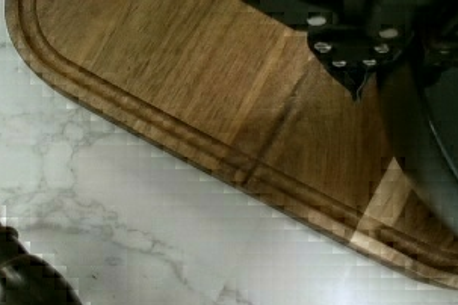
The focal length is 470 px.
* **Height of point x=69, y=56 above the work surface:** 0.016 metres
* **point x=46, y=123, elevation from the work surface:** 0.000 metres
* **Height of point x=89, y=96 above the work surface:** 0.017 metres
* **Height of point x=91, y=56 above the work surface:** 0.016 metres
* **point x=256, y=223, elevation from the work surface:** 0.000 metres
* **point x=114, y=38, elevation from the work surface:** 0.015 metres
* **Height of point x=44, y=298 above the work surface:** 0.082 metres
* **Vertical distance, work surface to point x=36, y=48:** 0.016 metres
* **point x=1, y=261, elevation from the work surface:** 0.084 metres
